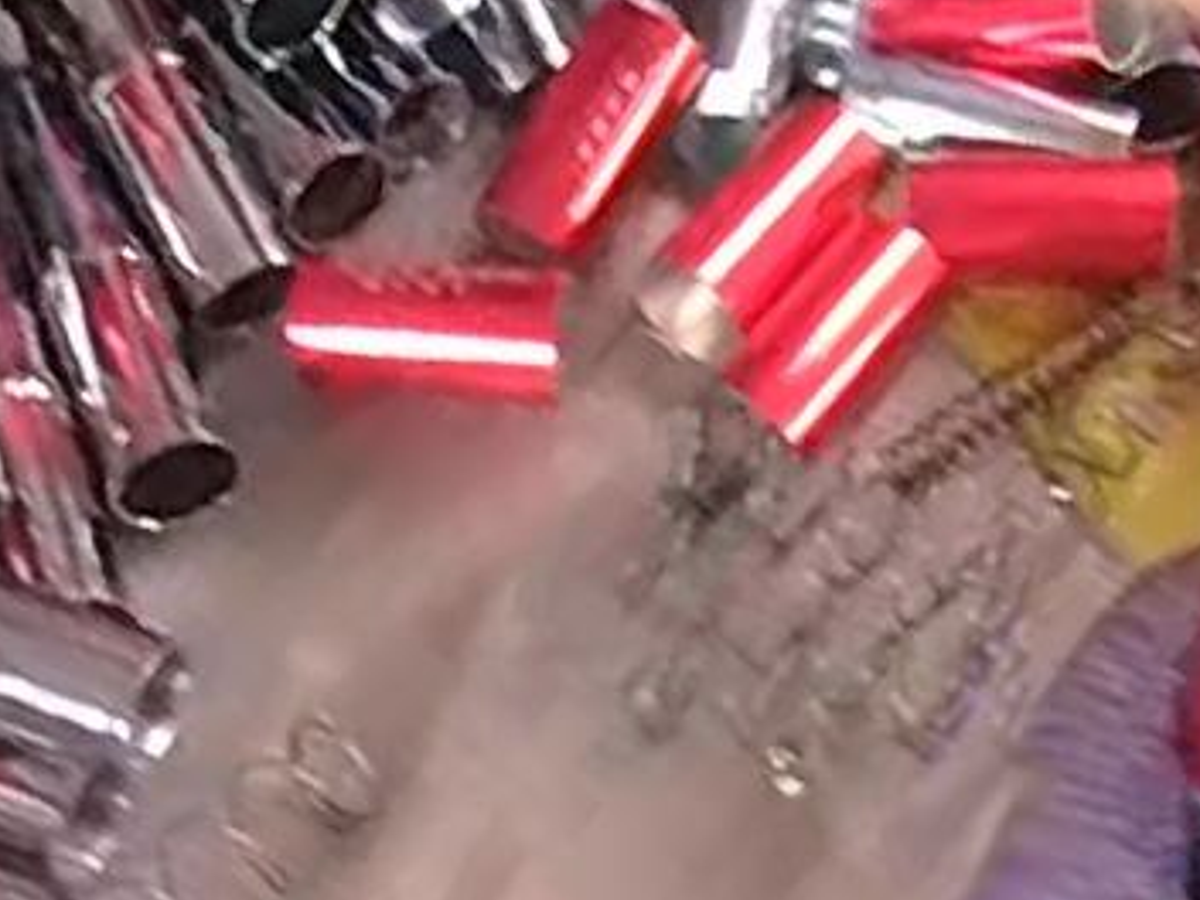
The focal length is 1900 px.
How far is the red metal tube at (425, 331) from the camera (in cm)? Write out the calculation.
Endpoints: (282, 313), (565, 337)
Physical span ~ 6.3 cm
Span in pixels = sqrt((565 - 282)**2 + (337 - 313)**2) = 284 px
Distance = focal length * physical span / span in pixels = 1900 * 6.3 / 284 = 42.1 cm
